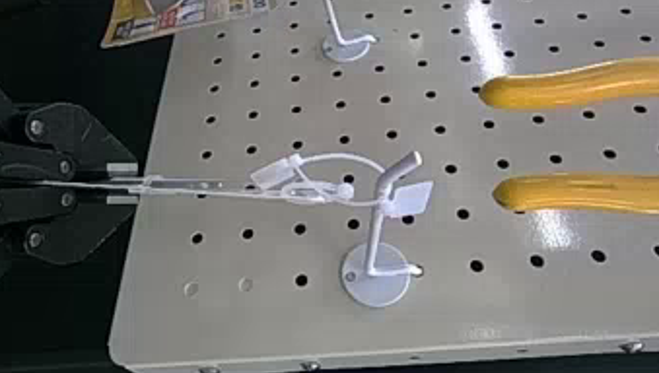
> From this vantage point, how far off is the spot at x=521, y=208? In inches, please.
5.4 inches.
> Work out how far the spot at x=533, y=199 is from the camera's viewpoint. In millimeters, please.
136 millimeters.
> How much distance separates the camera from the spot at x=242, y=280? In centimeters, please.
21.8 centimeters.
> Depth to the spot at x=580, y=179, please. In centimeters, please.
13.6 centimeters.
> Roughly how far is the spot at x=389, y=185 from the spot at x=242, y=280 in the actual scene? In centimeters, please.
11.5 centimeters.
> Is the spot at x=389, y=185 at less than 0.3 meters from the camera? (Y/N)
Y.
